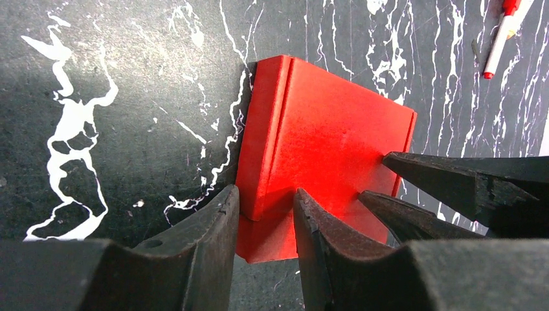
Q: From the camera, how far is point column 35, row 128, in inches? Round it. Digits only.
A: 4
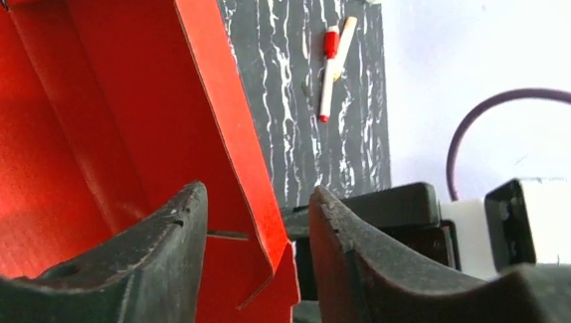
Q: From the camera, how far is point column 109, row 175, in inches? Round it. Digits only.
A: 8
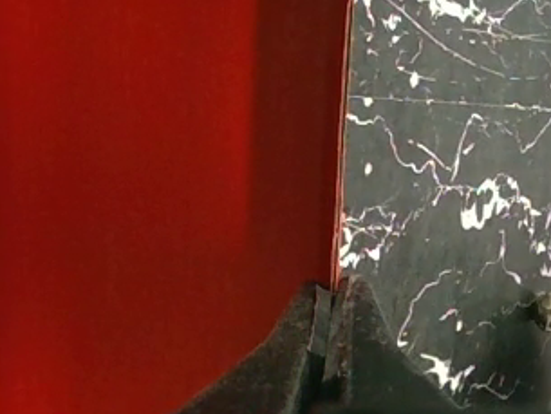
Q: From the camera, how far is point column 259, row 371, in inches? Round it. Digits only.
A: 4
